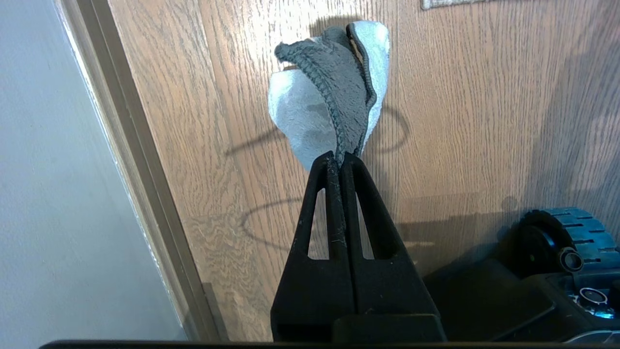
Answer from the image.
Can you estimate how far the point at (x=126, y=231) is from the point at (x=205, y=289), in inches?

approximately 9.0 inches

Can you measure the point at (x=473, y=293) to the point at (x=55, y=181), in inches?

approximately 20.7 inches

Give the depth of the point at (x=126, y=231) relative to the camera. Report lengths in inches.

approximately 16.9 inches

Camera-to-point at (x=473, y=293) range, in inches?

approximately 17.2 inches

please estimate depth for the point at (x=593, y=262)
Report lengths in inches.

approximately 15.9 inches

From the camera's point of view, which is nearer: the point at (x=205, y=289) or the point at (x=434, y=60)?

the point at (x=434, y=60)

